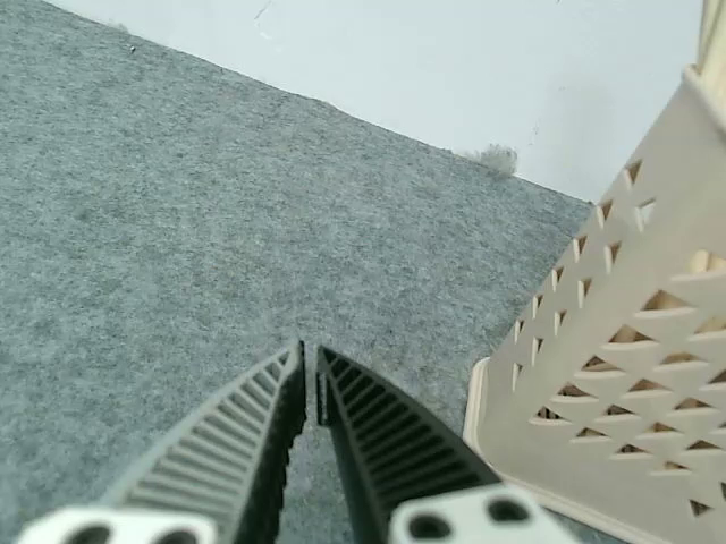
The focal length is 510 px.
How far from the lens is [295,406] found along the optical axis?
11.4 cm

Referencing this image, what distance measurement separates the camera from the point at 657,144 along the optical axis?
0.535 feet

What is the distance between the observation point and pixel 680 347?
158 millimetres

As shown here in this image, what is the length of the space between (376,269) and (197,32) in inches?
9.86

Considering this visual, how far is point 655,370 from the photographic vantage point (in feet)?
0.545

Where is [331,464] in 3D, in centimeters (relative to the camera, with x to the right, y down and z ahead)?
(-1.2, 7.9, 21.2)

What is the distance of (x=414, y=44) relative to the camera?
1.220ft

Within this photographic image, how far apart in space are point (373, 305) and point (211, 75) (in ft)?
0.812

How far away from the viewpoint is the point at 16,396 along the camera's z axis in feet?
0.653

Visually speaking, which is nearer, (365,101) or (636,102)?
(636,102)

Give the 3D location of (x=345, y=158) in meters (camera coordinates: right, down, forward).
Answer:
(-0.012, -0.084, 0.374)

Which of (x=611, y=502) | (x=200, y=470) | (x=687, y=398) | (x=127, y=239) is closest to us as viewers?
(x=200, y=470)

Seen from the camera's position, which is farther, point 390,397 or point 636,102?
point 636,102

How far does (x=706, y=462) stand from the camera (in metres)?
0.183

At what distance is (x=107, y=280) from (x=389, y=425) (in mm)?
200

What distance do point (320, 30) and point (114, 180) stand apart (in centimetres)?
18.8

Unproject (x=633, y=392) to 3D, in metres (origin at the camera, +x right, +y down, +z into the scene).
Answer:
(0.092, 0.041, 0.174)

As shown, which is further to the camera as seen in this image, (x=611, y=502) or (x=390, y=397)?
(x=611, y=502)

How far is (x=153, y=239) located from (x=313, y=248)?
0.285ft

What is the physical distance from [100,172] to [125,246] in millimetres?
62

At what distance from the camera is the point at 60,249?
0.253m

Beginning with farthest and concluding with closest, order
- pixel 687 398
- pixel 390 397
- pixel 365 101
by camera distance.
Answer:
pixel 365 101
pixel 687 398
pixel 390 397

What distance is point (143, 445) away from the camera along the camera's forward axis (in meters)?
0.198
